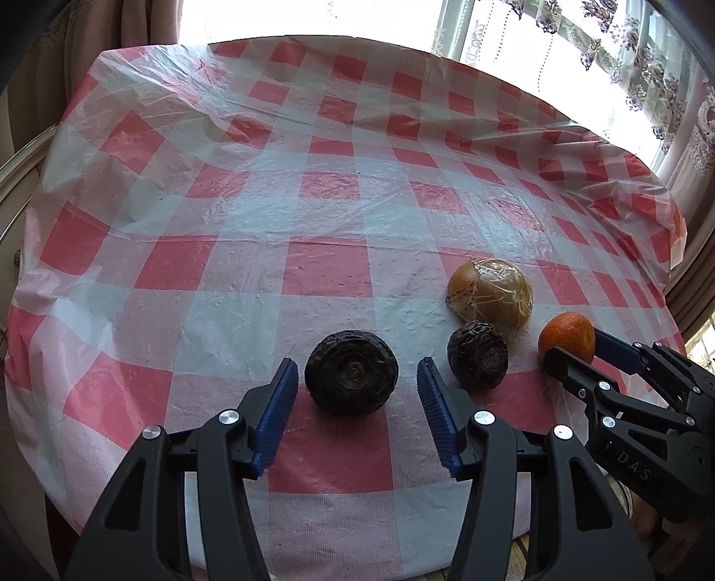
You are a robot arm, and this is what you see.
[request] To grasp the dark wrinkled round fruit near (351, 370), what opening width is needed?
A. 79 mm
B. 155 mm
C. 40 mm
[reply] C
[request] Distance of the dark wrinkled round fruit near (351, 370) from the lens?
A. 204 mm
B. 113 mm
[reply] B
